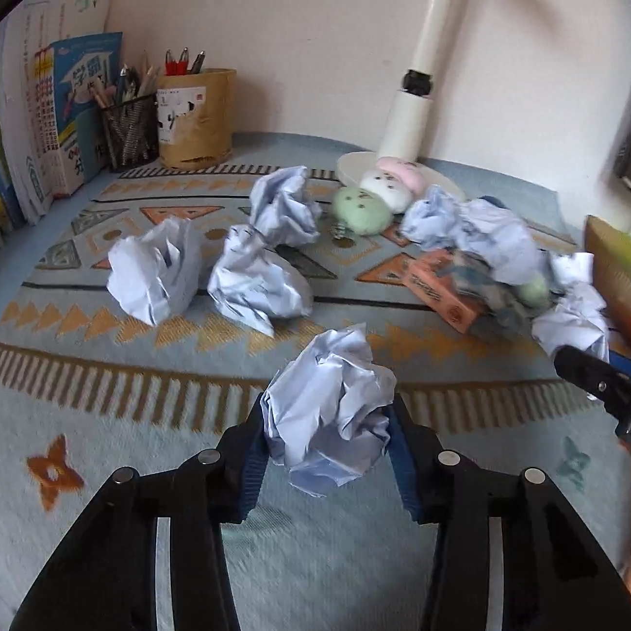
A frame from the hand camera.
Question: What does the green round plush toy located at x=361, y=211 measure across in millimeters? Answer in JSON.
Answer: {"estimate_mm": 48}

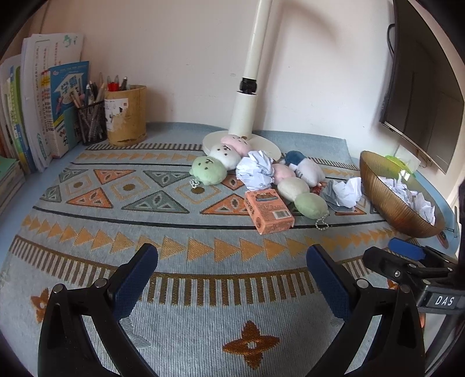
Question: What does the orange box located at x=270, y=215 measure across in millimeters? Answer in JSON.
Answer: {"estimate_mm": 44}

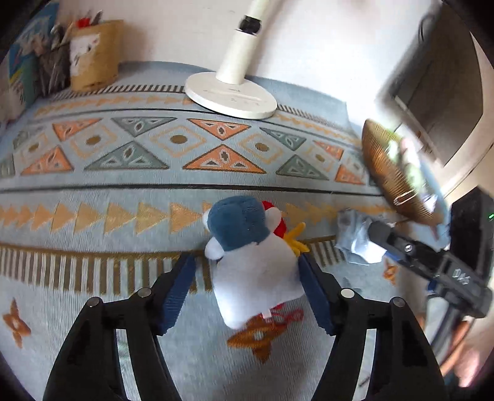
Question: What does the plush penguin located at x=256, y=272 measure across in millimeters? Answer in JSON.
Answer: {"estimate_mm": 45}

